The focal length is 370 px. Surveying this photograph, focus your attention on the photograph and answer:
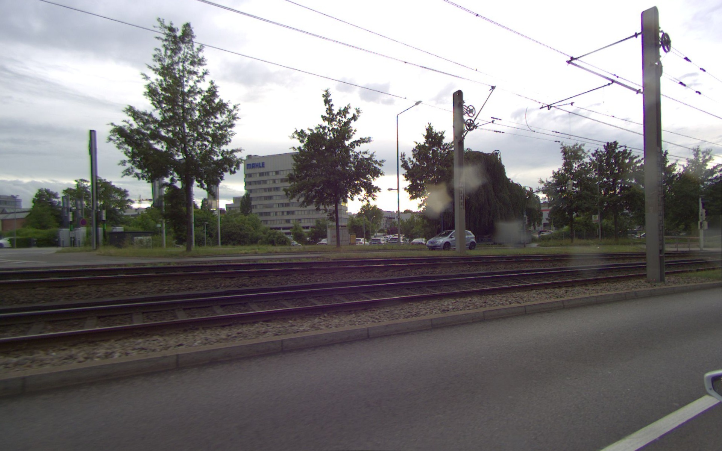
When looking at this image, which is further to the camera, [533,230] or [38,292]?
[533,230]

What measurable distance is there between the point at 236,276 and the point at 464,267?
7.37 m

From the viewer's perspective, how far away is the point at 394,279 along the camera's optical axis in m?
10.4

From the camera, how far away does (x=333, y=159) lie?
27.9m

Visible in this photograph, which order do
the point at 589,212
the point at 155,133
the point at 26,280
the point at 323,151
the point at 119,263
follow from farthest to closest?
the point at 589,212 > the point at 323,151 > the point at 155,133 > the point at 119,263 > the point at 26,280

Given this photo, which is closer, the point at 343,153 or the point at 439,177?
the point at 343,153

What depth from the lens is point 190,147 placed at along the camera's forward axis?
64.0 feet

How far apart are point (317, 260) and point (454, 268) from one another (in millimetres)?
4502

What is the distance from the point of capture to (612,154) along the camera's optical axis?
159 feet

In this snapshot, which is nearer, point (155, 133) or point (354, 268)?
point (354, 268)

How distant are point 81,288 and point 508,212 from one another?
37.4m

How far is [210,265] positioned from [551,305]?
858 centimetres

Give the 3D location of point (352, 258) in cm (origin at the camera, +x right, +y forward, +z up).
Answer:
(-40, 1279, -100)

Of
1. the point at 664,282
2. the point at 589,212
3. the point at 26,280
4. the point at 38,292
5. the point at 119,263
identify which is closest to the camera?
the point at 38,292

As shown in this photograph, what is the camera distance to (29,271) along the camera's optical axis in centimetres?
836

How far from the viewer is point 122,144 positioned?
22008 mm

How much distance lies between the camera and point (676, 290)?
9.13 metres

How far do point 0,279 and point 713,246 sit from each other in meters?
40.7

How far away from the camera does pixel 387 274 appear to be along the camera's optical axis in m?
10.6

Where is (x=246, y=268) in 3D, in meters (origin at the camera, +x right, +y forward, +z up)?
(-2.99, 9.41, -0.99)

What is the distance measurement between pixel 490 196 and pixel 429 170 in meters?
8.47

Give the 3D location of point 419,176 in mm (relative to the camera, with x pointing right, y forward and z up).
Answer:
(4962, 32702, 4429)

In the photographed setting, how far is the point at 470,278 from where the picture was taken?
1095 centimetres
